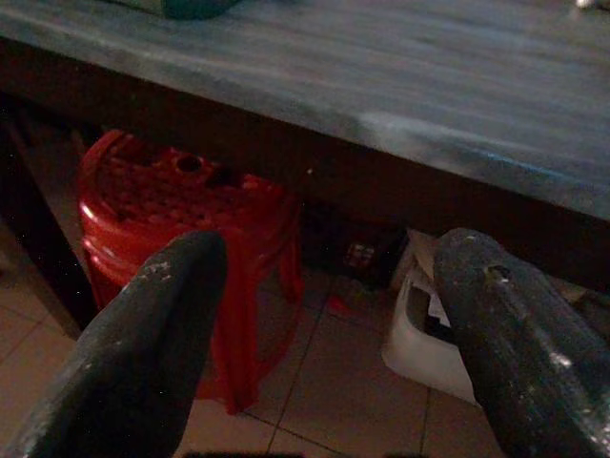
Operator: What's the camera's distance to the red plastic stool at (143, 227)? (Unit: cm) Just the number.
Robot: 43.8
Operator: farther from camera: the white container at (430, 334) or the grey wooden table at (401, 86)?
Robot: white container
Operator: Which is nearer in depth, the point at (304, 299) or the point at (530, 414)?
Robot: point at (530, 414)
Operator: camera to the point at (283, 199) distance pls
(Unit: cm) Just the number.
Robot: 51.6
